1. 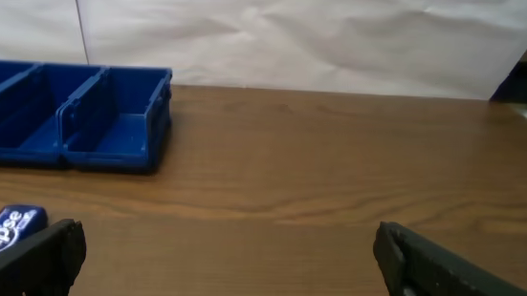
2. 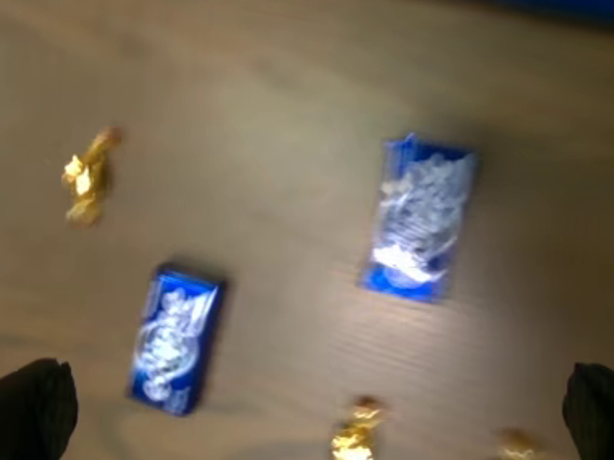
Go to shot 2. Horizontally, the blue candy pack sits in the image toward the right.
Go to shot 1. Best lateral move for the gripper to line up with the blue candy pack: left.
